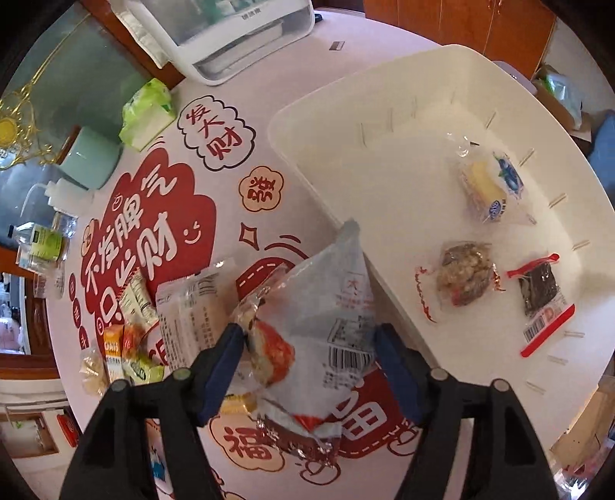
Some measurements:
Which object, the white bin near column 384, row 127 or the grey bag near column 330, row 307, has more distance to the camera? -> the white bin
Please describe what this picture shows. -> A black two-fingered gripper is positioned around a packaged item above a table with a pink and red cloth bearing Chinese characters, beside a white bin containing three small packaged items.
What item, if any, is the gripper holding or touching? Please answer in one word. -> Package
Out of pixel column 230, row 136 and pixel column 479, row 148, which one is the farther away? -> pixel column 230, row 136
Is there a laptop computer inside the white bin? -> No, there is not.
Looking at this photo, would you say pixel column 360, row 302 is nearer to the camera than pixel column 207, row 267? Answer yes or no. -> yes
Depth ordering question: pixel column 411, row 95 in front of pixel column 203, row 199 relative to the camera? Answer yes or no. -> yes
